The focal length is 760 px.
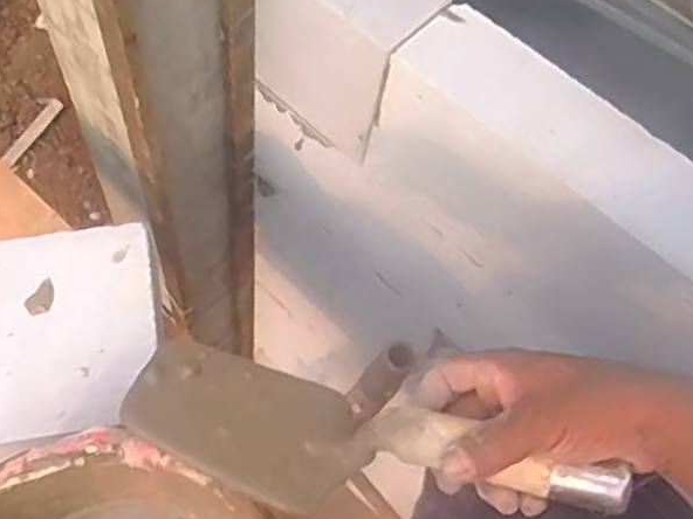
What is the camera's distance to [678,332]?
692 mm

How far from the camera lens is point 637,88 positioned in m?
1.337

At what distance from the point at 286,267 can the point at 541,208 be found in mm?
671

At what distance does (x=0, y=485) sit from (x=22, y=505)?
6.2 cm

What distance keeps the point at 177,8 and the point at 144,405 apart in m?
0.458

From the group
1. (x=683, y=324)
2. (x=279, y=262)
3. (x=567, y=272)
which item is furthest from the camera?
(x=279, y=262)

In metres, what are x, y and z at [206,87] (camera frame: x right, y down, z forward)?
(-0.170, -0.209, 0.899)

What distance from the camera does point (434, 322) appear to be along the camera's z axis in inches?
40.37

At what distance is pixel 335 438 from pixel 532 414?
12.9cm

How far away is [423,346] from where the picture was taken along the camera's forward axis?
1108mm

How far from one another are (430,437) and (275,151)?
644 millimetres

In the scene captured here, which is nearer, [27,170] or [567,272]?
[567,272]

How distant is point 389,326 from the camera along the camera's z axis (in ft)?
3.752

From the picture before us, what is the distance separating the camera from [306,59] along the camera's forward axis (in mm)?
820

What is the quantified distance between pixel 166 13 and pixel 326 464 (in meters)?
0.501

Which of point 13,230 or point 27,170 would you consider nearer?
point 13,230

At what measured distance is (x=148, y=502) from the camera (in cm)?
64.2

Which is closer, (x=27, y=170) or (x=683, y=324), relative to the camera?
(x=683, y=324)

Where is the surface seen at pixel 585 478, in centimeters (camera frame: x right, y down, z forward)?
(12.9, 11.9, 42.9)

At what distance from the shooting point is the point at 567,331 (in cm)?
81.5

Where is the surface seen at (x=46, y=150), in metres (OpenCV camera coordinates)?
(-1.006, -0.367, 2.444)

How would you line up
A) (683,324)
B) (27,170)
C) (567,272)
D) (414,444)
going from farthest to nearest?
(27,170)
(567,272)
(683,324)
(414,444)

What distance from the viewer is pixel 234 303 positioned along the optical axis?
1.507 metres
